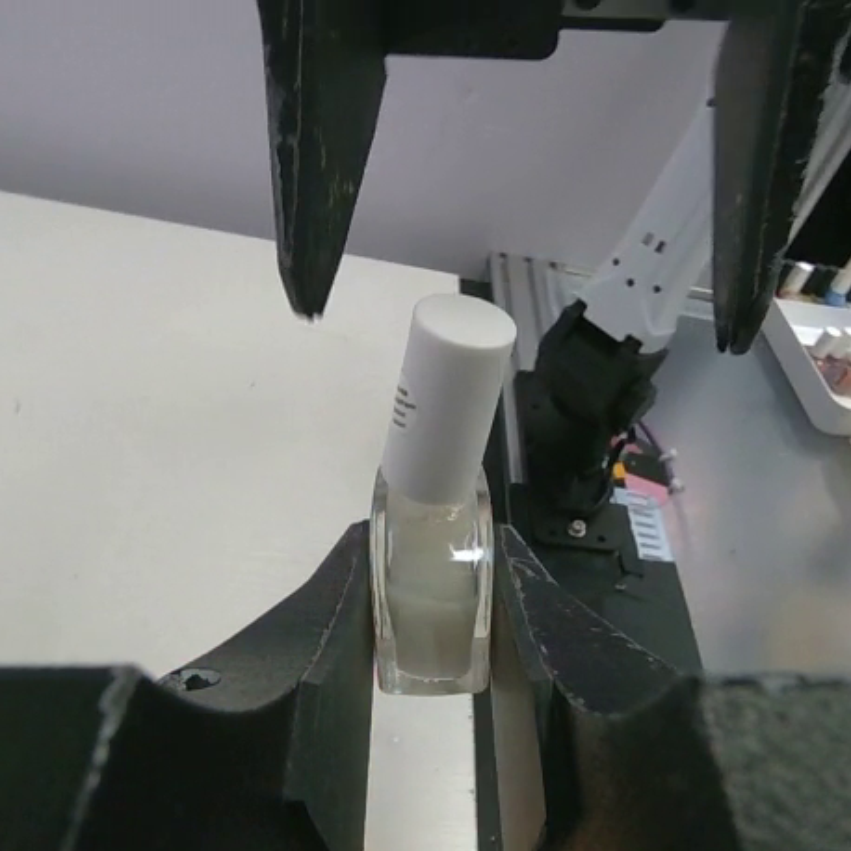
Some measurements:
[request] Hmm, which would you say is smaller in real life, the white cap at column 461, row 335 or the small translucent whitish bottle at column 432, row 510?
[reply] The white cap.
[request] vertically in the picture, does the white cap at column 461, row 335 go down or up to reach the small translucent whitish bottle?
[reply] Down.
